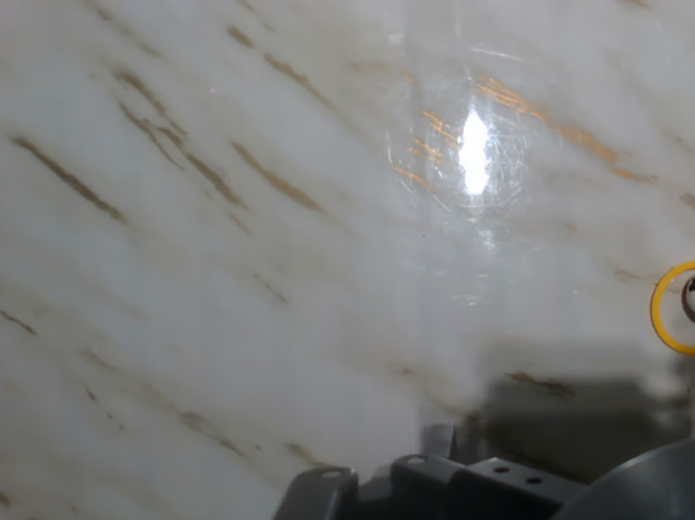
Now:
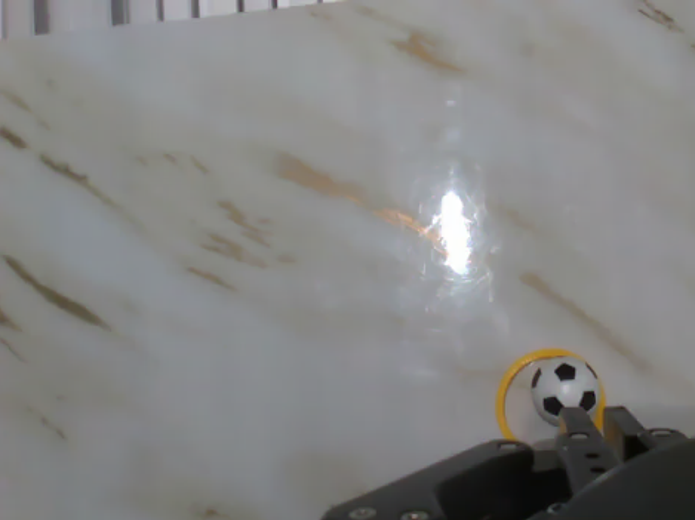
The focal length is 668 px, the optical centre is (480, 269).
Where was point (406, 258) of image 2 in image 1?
[582, 173]
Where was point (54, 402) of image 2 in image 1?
[278, 273]
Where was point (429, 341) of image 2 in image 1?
[596, 246]
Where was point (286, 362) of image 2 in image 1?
[475, 255]
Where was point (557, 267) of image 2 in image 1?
out of view
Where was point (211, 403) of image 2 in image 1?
[410, 284]
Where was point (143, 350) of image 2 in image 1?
[354, 235]
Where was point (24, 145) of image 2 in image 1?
[252, 47]
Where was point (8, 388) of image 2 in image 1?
[238, 259]
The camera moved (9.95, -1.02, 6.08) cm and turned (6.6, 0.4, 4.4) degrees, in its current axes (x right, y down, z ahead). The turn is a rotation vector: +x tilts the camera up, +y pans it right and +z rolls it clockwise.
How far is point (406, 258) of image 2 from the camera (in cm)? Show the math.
In image 1: (582, 173)
Lens distortion: small
Without the rotation = (582, 173) rotated by (-6.6, -0.4, -4.4) degrees = (572, 243)
Disparity in x = 572 - 406 = 166 px
Pixels from centre = 572 - 480 = 92 px
Depth = (focal length * move right - pixels from centre * move ahead) / disparity = (668 * 9.95 - 92 * 6.08) / 166 = (6646.6 - 559.36) / 166 = 6087.24 / 166 = 36.7 cm
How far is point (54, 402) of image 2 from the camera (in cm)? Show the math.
In image 1: (278, 273)
Lens distortion: small
Without the rotation = (278, 273) rotated by (-6.6, -0.4, -4.4) degrees = (275, 366)
Disparity in x = 275 - 54 = 221 px
Pixels from centre = 275 - 480 = -205 px
Depth = (focal length * move right - pixels from centre * move ahead) / disparity = (668 * 9.95 - (-205) * 6.08) / 221 = (6646.6 - (-1246.4)) / 221 = 7893 / 221 = 35.7 cm
